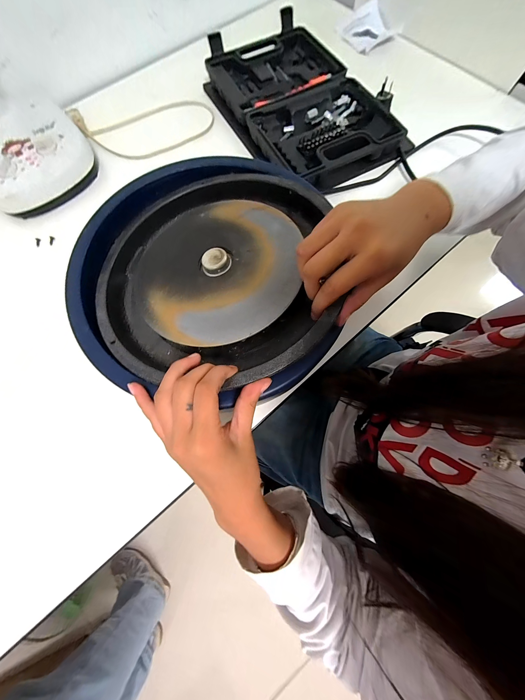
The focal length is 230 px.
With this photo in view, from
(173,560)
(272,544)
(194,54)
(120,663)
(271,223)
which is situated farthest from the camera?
(173,560)

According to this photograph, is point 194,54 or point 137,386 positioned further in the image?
point 194,54

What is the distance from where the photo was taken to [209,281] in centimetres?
22.9

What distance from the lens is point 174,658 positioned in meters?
0.83

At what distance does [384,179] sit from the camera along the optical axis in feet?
1.24

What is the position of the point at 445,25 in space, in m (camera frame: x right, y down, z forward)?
(0.354, -0.629, 0.439)

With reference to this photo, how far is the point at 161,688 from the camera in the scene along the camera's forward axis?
0.78m

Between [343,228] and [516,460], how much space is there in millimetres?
207

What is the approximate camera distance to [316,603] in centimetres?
20.0

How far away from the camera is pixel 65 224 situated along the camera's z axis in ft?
1.20

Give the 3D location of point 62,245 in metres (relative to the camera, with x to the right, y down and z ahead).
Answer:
(-0.318, -0.166, 0.360)

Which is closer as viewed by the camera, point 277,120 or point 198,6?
point 277,120

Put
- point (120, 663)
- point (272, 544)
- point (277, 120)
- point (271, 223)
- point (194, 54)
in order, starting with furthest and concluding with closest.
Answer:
1. point (120, 663)
2. point (194, 54)
3. point (277, 120)
4. point (271, 223)
5. point (272, 544)

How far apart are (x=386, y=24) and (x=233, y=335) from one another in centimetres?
75.6

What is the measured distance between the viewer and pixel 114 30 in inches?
17.83

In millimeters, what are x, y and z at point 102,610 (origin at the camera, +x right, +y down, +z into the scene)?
(-541, 879, 765)

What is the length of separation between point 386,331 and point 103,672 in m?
1.04

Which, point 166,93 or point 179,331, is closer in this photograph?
point 179,331

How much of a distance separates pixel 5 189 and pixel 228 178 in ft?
1.13

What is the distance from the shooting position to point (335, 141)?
0.35 metres

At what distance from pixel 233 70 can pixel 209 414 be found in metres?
0.63

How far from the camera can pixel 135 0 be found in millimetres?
421

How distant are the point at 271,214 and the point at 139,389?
22.6cm
